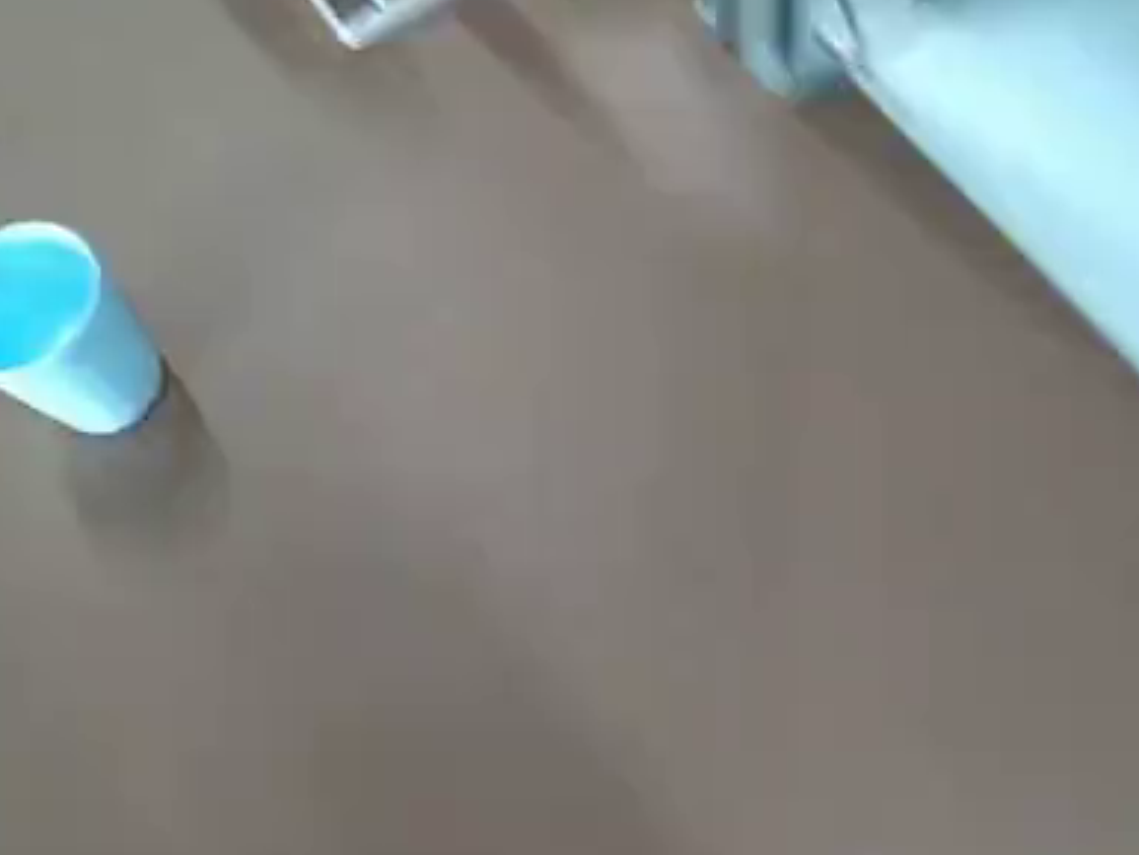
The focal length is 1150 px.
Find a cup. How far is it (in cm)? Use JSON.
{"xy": [34, 318], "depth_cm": 54.2}
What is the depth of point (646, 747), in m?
0.476
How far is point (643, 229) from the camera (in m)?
0.556
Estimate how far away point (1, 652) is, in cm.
53.4
